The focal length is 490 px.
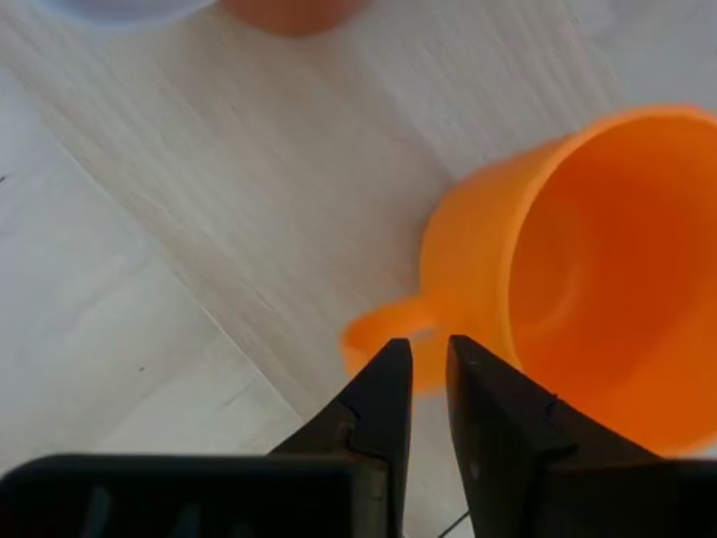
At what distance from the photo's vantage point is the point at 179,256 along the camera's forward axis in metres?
0.189

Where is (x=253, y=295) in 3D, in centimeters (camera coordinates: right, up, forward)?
(-4.2, -1.0, 19.3)

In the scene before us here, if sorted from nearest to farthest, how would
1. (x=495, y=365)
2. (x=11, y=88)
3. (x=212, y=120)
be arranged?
(x=495, y=365)
(x=212, y=120)
(x=11, y=88)

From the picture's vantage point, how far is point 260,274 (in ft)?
0.633

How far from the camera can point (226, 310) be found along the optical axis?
0.193 metres

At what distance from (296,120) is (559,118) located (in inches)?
4.41

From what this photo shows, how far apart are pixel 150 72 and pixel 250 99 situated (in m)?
0.037

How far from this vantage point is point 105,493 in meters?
0.036

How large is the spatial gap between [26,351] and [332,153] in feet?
0.559

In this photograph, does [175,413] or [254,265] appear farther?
[175,413]

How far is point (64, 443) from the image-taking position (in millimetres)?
231

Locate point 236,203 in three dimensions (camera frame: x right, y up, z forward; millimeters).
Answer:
(-47, 25, 189)

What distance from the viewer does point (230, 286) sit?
192mm

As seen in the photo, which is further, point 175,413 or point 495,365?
point 175,413

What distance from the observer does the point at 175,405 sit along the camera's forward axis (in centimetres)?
23.7

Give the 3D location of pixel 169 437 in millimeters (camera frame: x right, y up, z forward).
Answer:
(-93, -82, 238)

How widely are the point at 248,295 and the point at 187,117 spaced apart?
71mm

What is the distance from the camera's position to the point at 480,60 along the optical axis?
0.646 ft

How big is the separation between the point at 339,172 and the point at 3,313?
169mm

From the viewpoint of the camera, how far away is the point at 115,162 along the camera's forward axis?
0.599 feet

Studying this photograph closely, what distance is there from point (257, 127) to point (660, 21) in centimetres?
22.5

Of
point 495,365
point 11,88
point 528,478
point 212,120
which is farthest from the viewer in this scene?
point 11,88
